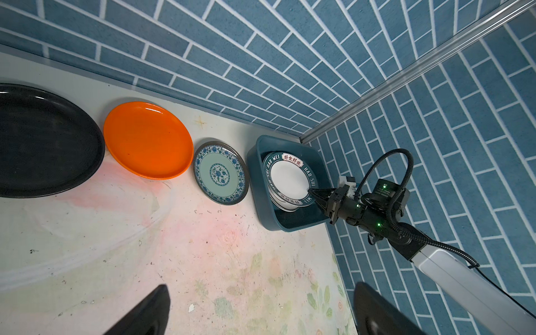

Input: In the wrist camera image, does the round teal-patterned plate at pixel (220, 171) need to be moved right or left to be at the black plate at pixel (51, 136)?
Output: left
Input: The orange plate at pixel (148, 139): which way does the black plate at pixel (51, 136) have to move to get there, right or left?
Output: right
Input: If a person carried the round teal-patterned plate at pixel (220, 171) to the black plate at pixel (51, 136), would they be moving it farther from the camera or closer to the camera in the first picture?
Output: closer
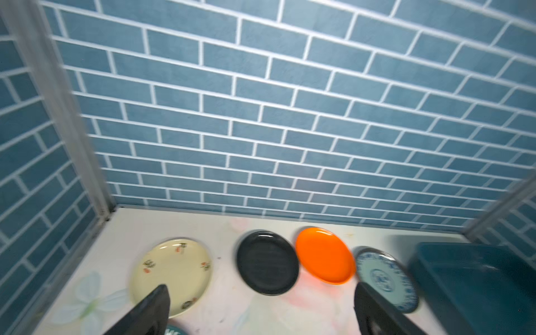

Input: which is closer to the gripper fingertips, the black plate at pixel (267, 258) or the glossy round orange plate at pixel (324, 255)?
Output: the black plate
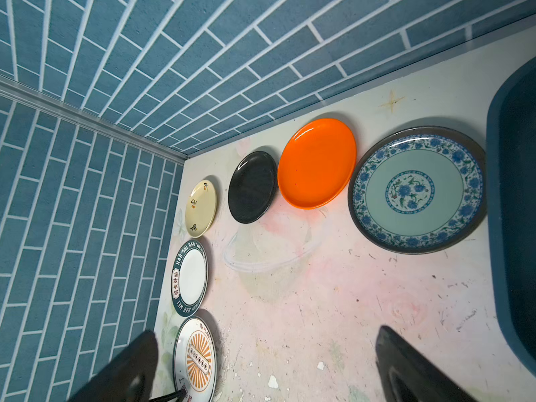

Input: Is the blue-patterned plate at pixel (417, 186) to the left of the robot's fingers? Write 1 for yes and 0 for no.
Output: 0
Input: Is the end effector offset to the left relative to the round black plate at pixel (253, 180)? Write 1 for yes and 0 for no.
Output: 0
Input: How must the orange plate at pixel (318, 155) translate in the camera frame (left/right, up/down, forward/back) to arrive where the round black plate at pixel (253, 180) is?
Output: left: 0.117m, then down: 0.029m, then forward: 0.099m
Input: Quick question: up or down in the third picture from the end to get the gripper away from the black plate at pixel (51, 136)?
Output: down
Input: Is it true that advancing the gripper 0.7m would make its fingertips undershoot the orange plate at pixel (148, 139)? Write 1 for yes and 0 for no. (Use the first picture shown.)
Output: 0
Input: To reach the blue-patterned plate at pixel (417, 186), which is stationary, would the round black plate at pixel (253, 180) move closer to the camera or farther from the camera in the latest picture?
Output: closer
